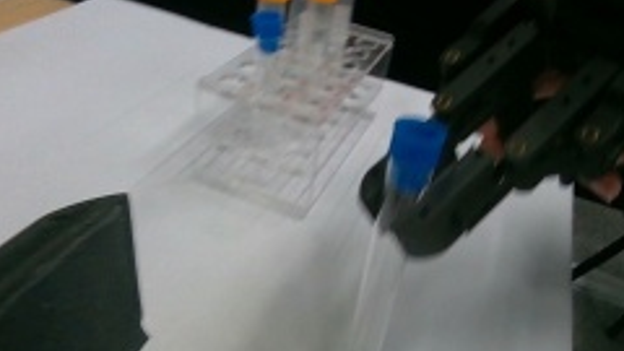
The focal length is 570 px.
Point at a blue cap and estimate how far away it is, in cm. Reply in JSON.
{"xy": [417, 139], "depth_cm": 17.9}
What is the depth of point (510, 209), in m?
0.414
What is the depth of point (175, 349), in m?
0.268
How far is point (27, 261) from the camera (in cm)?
6.6
